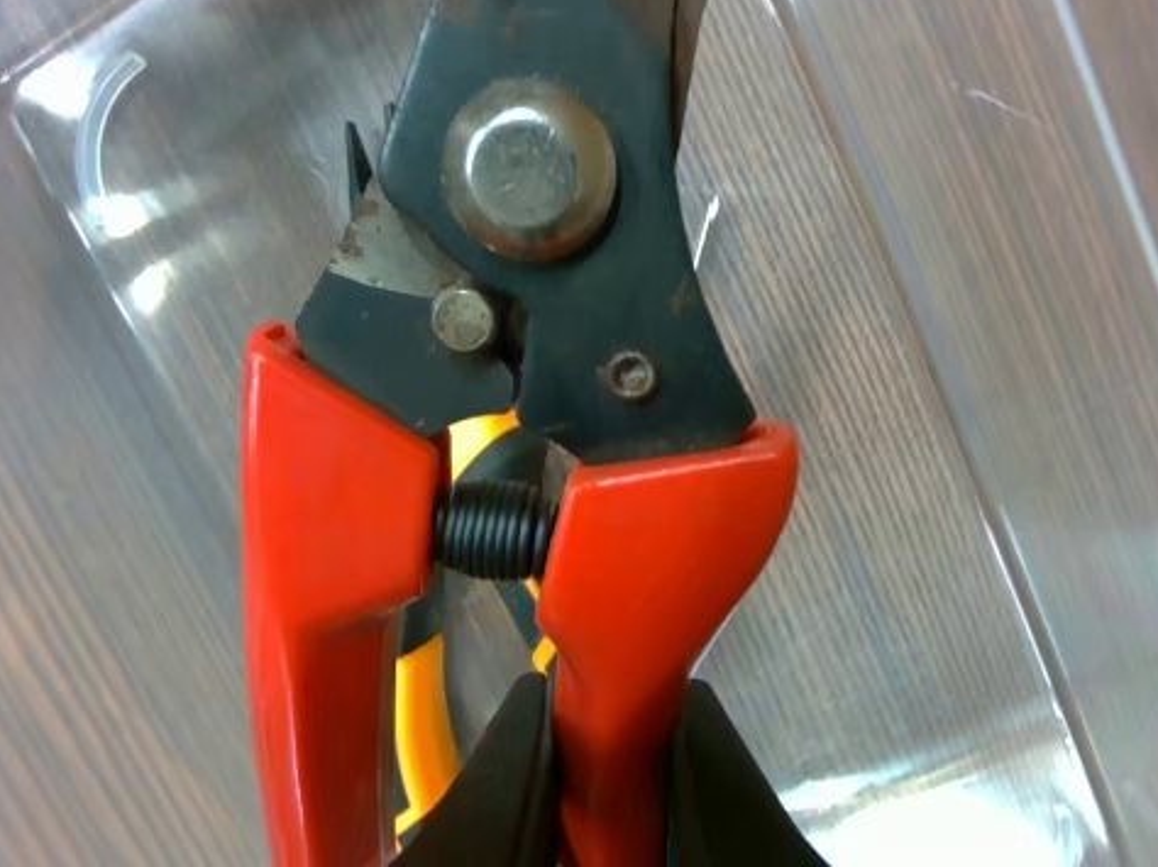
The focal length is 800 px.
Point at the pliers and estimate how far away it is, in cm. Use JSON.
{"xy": [506, 296], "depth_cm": 6.6}
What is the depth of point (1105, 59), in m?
0.154
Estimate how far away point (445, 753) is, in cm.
17.3
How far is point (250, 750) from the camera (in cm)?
19.7
